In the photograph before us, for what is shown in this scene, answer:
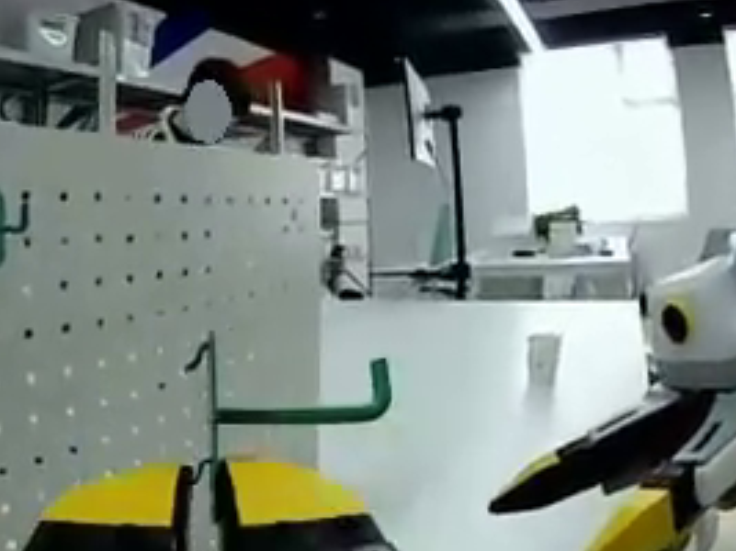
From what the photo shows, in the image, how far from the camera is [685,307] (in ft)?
0.93

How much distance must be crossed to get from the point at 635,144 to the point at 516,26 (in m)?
1.76

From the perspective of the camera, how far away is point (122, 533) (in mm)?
80

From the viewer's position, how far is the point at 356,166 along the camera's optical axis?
4987 millimetres

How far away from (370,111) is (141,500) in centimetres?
574.6

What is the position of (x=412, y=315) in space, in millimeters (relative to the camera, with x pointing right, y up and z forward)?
(143, -127, 1859)

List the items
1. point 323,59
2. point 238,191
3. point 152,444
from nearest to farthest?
1. point 152,444
2. point 238,191
3. point 323,59

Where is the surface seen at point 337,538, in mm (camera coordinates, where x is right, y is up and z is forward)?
(-2, -39, 80)

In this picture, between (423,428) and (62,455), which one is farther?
(423,428)

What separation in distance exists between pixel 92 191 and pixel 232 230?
0.457ft

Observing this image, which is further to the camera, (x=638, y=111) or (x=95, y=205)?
(x=638, y=111)

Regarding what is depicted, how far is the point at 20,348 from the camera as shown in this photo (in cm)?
27.3

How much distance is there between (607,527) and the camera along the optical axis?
22.2 centimetres

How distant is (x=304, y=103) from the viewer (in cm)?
498.4

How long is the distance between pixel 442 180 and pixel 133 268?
16.839 feet

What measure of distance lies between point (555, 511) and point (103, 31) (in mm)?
2791

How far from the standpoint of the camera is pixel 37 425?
28.4cm

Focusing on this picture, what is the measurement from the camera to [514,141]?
5414 millimetres

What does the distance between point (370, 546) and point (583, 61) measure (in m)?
6.12

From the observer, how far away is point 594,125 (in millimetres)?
5341

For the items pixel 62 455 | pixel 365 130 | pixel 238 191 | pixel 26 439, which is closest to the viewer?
pixel 26 439

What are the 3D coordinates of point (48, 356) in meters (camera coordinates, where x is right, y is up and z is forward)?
(-0.174, -0.051, 0.290)

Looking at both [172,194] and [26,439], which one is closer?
[26,439]
